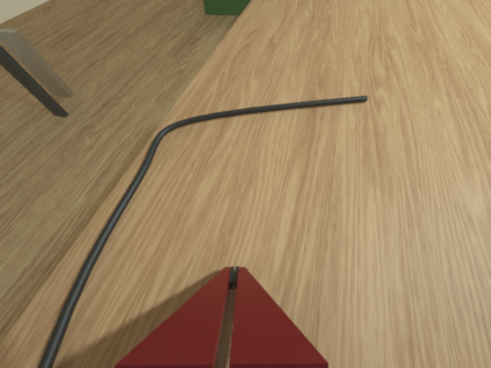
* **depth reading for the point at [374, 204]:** 15.8 cm
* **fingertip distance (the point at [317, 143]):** 13.9 cm
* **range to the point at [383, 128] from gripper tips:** 19.4 cm
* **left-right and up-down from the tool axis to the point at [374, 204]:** right by 10.8 cm, up by 3.6 cm
